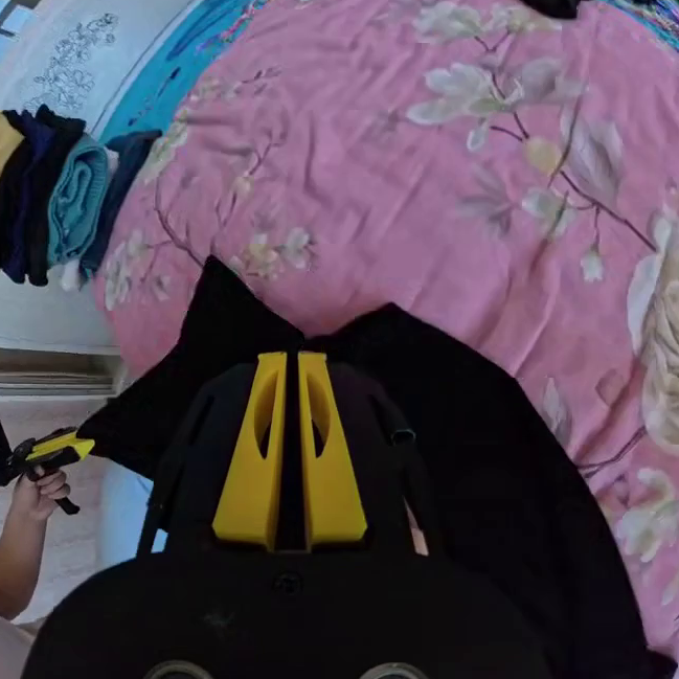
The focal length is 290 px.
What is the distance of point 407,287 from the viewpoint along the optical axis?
0.226m

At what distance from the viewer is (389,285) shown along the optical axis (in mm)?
232

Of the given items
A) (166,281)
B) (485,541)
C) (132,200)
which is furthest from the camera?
(132,200)

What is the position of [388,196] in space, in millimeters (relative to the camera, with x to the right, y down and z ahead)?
(45, -123, 240)

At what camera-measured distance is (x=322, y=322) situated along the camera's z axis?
0.248m

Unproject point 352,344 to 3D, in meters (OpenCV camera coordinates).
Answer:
(0.010, 0.004, 0.227)

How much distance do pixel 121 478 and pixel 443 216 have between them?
559mm

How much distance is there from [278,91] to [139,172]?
348 mm

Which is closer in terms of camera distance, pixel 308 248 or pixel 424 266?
pixel 424 266

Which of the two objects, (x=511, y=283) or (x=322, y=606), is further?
(x=511, y=283)

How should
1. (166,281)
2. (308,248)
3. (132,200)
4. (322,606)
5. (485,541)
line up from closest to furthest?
(322,606)
(485,541)
(308,248)
(166,281)
(132,200)

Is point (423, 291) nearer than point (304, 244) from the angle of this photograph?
Yes

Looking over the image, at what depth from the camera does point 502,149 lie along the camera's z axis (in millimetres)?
205

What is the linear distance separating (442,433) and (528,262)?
0.460 feet

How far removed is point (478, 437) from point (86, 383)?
2208 millimetres

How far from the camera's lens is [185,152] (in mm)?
384

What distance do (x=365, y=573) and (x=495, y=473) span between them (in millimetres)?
176

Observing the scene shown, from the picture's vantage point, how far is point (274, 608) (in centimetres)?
3.7

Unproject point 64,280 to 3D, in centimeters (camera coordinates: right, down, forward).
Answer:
(-60.0, -14.4, 46.0)

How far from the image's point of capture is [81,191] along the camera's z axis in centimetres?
37.0

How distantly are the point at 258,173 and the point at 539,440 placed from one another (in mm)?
363

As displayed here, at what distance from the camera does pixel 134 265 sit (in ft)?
1.284

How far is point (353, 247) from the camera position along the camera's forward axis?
0.809 feet
